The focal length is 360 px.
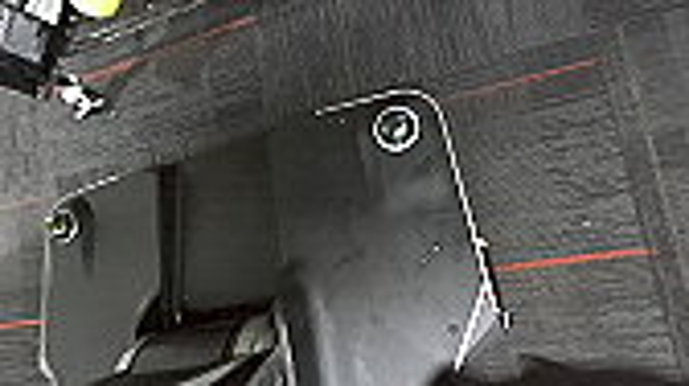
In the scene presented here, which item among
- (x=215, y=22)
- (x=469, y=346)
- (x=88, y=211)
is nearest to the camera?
(x=469, y=346)

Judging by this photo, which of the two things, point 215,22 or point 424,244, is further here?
point 215,22

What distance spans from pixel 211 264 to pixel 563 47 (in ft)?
2.303

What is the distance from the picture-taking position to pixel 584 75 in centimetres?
62.6

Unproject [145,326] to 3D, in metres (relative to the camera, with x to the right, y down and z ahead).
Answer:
(-0.257, 0.177, 0.484)

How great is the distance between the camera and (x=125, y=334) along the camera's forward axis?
501mm

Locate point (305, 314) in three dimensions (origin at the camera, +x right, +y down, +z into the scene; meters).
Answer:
(-0.035, 0.140, 0.426)

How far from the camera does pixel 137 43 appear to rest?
89.3cm

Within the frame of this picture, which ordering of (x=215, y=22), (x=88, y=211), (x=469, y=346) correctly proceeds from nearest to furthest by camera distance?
(x=469, y=346) → (x=88, y=211) → (x=215, y=22)

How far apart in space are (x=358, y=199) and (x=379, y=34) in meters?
0.449

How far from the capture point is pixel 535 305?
641 millimetres

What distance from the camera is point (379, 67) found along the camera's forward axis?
0.728 m

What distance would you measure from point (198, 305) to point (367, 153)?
31.6 cm

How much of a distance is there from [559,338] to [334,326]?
0.465 m

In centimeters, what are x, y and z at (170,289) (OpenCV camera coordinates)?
(-23.5, 13.3, 51.1)

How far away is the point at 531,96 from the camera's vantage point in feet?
2.131

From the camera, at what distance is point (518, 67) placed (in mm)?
657

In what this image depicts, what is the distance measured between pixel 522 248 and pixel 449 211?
33.3 cm

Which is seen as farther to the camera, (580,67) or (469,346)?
(580,67)

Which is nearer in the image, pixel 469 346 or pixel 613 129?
pixel 469 346

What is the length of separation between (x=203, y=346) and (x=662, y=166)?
0.738 m

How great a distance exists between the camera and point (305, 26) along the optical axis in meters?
0.775

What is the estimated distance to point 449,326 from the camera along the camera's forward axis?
38.1 cm
